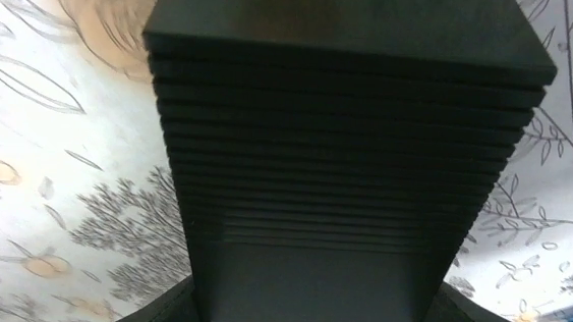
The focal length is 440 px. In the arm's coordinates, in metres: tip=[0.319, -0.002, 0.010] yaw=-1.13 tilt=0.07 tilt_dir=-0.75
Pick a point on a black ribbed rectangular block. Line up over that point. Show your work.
Black ribbed rectangular block: pixel (337, 177)
Where the gripper would land: (311, 277)
Offset right in the image: about 0.005 m
Offset up in the image: about 0.064 m
Image right, in the arm's axes = (cos(yaw), sin(yaw)) = (cos(-1.13), sin(-1.13)) = (0.427, -0.904)
Image up, in the arm's axes = (-sin(yaw), cos(yaw)) = (0.904, 0.427)
Move = offset right * image right + offset up * image up = 0.005 * (0.427, -0.904) + 0.064 * (0.904, 0.427) = (0.060, 0.023) m
Goal = tip + move = (0.319, -0.002) + (0.060, 0.023) = (0.379, 0.021) m
Distance to move = sqrt(0.060^2 + 0.023^2) = 0.064 m
Lined up before the move (within 0.02 m)? 0.064 >= 0.02, so no
